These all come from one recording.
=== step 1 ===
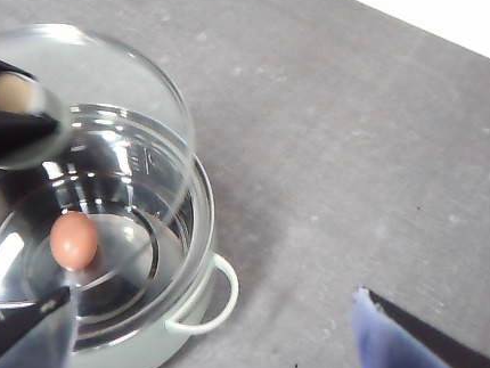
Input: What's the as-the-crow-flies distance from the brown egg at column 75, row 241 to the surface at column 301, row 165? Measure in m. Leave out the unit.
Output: 0.288
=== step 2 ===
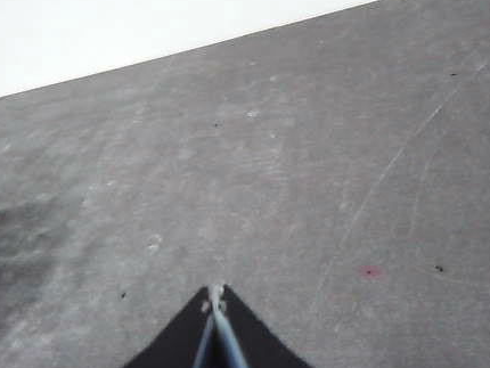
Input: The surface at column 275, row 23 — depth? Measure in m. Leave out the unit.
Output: 0.749
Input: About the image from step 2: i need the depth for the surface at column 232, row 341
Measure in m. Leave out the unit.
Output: 0.097
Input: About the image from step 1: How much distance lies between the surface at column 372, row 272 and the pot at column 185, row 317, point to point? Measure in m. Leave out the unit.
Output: 0.237
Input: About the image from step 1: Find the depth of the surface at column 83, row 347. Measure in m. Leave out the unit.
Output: 0.321
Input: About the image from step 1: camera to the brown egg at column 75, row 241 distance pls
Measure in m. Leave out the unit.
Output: 0.449
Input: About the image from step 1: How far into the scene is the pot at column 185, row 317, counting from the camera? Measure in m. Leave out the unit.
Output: 0.406
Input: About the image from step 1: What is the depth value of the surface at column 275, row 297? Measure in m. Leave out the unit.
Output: 0.530
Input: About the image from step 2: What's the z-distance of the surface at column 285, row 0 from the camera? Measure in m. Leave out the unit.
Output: 0.730
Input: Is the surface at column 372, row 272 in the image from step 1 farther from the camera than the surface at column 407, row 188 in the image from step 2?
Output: yes
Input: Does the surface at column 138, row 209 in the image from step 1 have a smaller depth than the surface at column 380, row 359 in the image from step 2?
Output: no
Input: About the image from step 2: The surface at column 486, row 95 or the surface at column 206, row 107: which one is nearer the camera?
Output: surface at column 486, row 95
